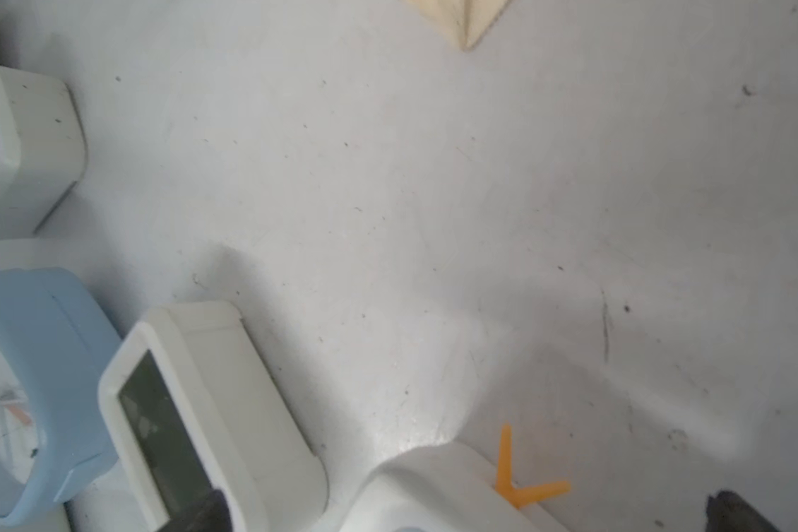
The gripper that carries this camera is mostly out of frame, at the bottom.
**How much reach is still needed along the approach axis to get level with the white alarm clock at (201, 427)?**
Approx. 4.5 centimetres.

**What's the sideways correction so the jaws line up with the white alarm clock at (201, 427)?**
Left 8.4 centimetres.

